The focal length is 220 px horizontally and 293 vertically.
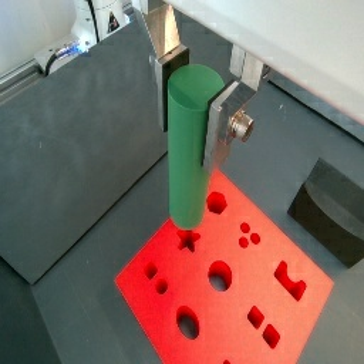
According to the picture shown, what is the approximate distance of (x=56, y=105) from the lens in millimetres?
374

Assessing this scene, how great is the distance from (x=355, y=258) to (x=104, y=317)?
40.8 cm

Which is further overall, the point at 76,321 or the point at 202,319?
the point at 76,321

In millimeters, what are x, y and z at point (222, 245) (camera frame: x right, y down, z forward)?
(70, 72, 347)

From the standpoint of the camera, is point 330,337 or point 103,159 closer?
point 330,337

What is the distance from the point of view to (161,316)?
1.004 feet

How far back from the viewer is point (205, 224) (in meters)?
0.365

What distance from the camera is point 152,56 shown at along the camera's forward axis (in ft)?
0.422

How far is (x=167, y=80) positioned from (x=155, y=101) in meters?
0.352

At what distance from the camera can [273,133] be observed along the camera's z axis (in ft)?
1.692

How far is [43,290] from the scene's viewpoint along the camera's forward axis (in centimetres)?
37.6

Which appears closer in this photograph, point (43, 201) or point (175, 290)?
point (175, 290)

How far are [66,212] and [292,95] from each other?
0.556 meters

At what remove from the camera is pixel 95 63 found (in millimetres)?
406

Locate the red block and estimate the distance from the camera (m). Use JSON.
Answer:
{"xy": [228, 277], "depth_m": 0.346}

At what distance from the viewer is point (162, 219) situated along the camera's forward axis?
427 mm

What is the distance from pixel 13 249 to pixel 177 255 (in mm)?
264

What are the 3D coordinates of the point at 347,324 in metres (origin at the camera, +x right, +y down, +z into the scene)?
(0.258, 0.161, 0.336)
